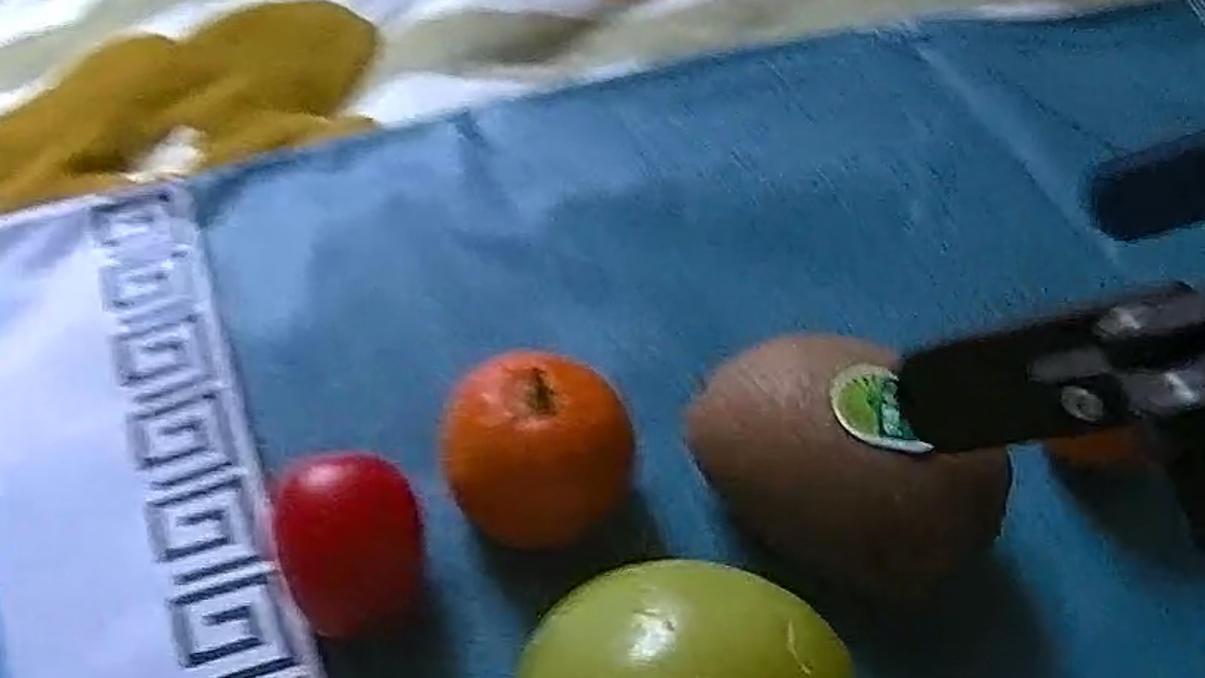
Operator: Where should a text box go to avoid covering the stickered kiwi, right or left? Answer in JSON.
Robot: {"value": "left"}
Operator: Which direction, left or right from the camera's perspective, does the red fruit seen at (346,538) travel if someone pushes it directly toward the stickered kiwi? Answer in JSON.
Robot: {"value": "right"}
